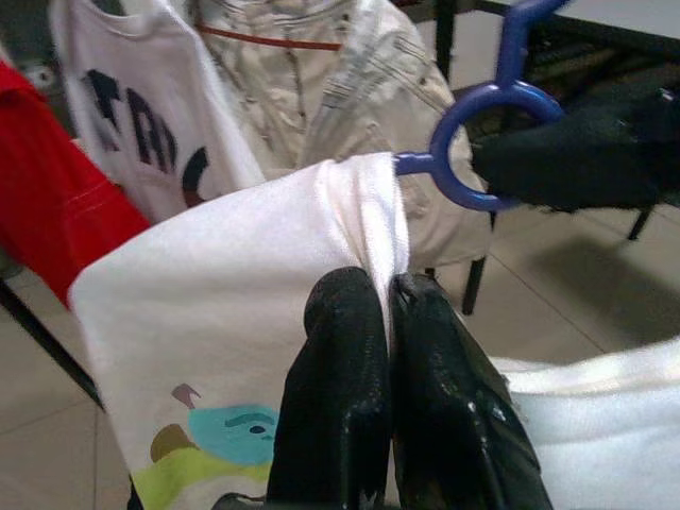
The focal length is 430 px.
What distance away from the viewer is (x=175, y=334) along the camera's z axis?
0.155 metres

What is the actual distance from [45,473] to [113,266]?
0.957 m

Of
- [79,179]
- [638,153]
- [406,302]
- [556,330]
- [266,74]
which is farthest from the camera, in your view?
[556,330]

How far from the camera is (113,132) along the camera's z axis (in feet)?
1.807

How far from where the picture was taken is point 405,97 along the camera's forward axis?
483mm

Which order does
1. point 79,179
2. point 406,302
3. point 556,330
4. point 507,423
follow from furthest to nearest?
1. point 556,330
2. point 79,179
3. point 406,302
4. point 507,423

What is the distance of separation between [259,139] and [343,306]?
1.987 feet

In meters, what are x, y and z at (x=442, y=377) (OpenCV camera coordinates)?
(0.014, 0.018, 0.063)

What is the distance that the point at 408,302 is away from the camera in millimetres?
80

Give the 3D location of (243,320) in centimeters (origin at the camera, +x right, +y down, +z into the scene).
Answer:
(-3.1, 2.1, 13.5)

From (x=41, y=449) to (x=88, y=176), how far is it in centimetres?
75.4

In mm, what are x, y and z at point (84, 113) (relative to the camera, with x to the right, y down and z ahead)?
(-337, -184, 557)

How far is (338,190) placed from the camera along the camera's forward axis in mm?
113

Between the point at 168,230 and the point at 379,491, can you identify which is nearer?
the point at 379,491

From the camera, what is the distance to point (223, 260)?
0.130 m

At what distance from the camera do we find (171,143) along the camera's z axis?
1.539 ft

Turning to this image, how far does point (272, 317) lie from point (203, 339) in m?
0.035

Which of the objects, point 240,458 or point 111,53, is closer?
point 240,458

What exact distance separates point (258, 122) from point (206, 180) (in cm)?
20.3

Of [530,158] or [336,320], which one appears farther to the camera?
[530,158]

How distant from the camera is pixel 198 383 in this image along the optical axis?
0.544ft

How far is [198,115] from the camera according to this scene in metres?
0.405

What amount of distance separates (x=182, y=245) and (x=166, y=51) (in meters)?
0.328
